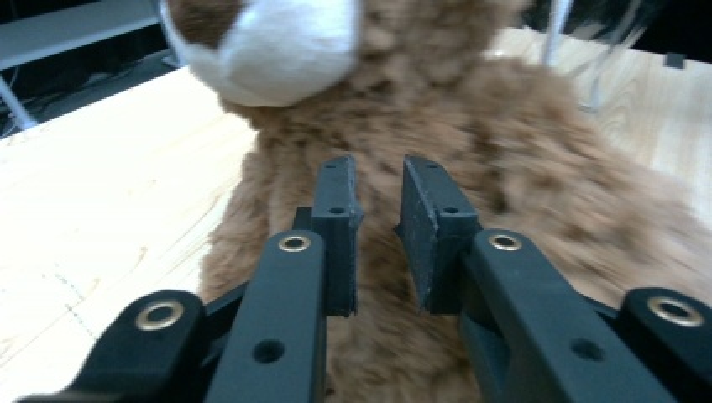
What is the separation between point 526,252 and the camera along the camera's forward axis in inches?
2.91

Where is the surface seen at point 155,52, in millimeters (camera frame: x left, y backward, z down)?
(1176, -2117, -872)

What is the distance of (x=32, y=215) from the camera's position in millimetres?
280

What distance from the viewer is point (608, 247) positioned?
9.5 cm

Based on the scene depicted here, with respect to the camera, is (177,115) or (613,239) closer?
(613,239)

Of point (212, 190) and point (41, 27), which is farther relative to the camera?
point (41, 27)

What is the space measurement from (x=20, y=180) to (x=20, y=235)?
76 mm

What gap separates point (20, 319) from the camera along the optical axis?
0.707 feet

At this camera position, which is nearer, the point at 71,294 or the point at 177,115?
the point at 71,294

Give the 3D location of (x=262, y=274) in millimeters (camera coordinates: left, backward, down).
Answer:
(17, -67, 13)

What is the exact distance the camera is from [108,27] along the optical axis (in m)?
1.693

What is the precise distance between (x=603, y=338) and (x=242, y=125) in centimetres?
37.0

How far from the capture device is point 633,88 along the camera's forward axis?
0.424 meters

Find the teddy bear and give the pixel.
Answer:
(469,151)

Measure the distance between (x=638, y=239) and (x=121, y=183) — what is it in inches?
13.67

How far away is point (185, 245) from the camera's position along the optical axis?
0.841 feet

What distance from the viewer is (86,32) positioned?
1.636 metres

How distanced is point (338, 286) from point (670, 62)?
60.7 centimetres
